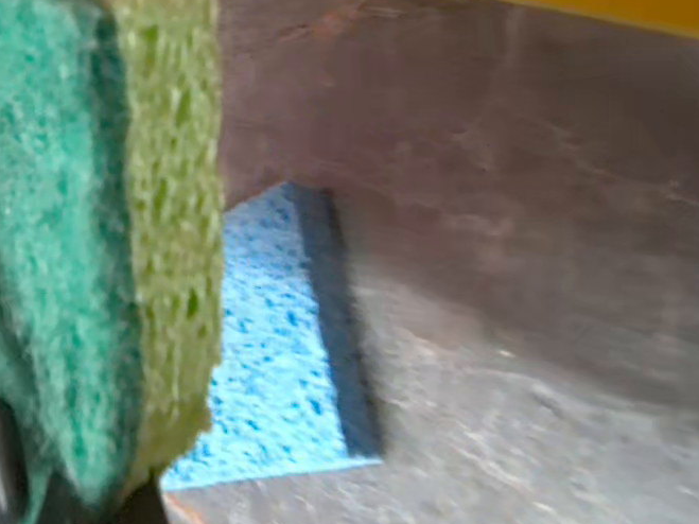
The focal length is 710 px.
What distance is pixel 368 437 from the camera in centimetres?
22.4

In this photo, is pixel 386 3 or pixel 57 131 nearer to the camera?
pixel 57 131

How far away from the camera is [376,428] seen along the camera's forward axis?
0.227m

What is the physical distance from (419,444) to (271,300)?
5.2 cm

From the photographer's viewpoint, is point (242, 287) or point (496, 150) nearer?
point (496, 150)

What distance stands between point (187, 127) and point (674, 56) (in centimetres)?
14.1

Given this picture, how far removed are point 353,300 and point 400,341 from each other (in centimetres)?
1.8

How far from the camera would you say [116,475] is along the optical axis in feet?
0.269

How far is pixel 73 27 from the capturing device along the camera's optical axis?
6.7cm

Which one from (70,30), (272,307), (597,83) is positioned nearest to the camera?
(70,30)

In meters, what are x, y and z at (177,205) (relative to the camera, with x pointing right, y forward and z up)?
(-0.019, 0.080, 0.005)

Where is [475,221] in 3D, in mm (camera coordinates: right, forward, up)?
(30, 213, 11)

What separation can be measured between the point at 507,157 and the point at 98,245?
0.493ft

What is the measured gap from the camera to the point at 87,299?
3.03 inches

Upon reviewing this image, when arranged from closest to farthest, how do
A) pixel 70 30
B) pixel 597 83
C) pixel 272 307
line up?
1. pixel 70 30
2. pixel 597 83
3. pixel 272 307

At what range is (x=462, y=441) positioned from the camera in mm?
212

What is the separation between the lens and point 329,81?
0.246 m

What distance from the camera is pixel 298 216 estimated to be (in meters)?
0.231

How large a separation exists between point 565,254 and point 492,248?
1.7 cm

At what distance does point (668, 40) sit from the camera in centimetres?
18.7

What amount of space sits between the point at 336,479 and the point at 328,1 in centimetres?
14.0

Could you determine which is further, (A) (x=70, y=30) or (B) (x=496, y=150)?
(B) (x=496, y=150)

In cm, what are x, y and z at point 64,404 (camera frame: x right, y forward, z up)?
(-3.3, 8.4, -1.7)
